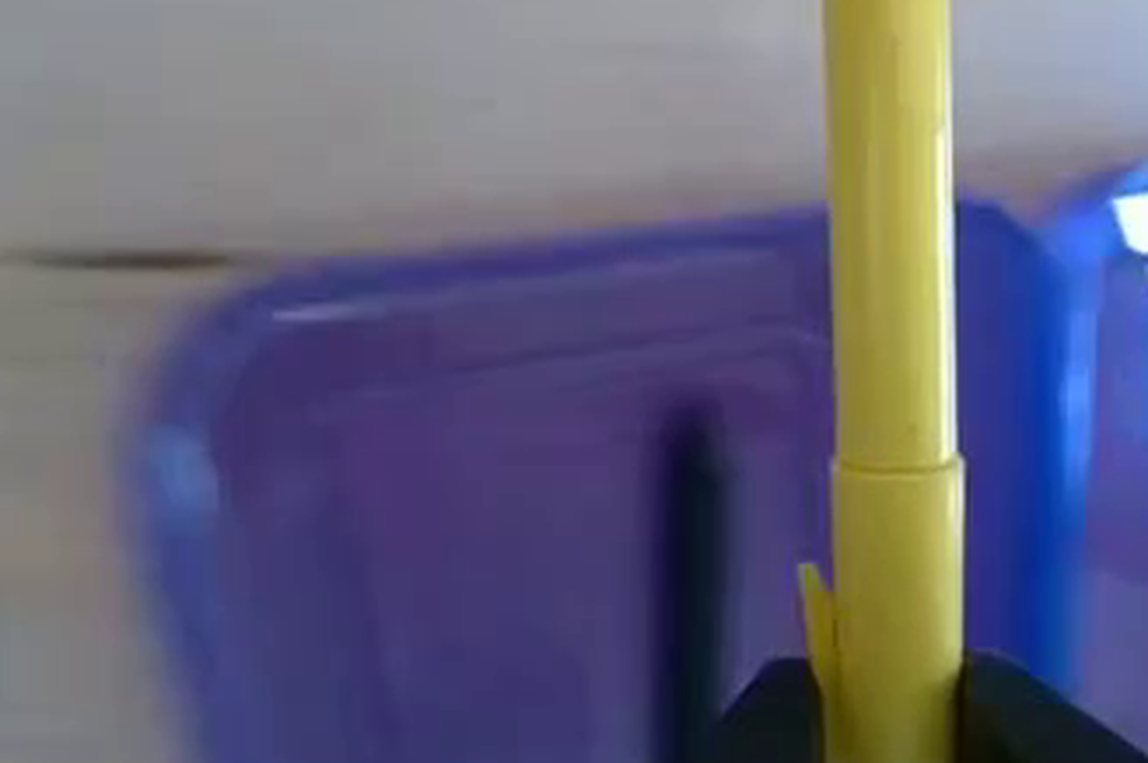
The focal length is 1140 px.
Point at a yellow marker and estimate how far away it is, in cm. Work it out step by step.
Pixel: (887, 621)
Edge pixels: (834, 469), (960, 469)
Span in the image = 960 - 834 = 126 px
Actual span ≈ 1.0 cm
Distance from the camera = focal length × actual span / span in the image = 1140 × 1.0 / 126 = 9.0 cm
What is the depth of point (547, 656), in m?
0.202
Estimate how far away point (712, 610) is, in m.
0.214
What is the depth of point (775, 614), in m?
0.224
